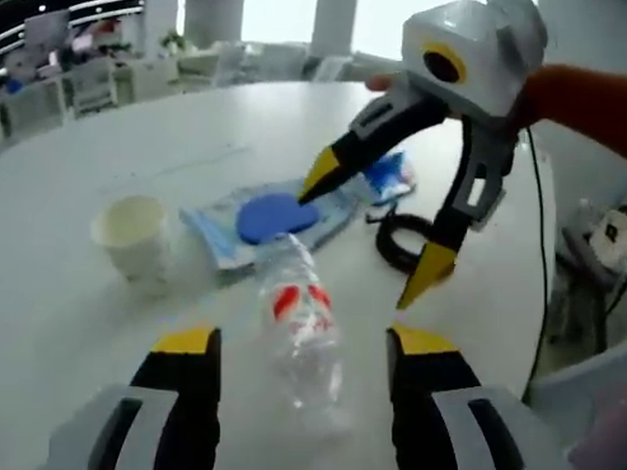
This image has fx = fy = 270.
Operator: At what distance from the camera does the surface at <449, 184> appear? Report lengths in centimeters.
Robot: 49.9 cm
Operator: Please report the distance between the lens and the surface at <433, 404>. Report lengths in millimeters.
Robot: 60 mm
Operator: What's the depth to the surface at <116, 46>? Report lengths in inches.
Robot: 127.5 in
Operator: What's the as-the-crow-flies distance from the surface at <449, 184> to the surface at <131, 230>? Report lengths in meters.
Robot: 0.541 m
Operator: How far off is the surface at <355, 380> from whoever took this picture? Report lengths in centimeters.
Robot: 19.8 cm
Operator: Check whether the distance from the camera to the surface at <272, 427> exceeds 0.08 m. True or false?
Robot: true
